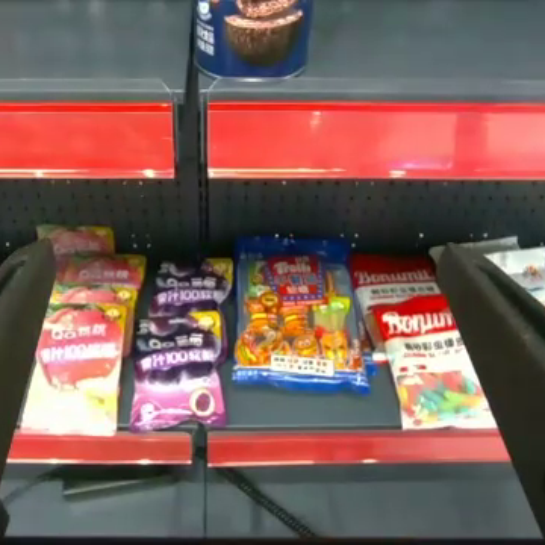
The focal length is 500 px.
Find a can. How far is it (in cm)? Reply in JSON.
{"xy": [252, 31], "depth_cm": 25.1}
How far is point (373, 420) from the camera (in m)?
0.58
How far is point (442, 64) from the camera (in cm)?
27.7
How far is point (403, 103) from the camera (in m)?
0.26
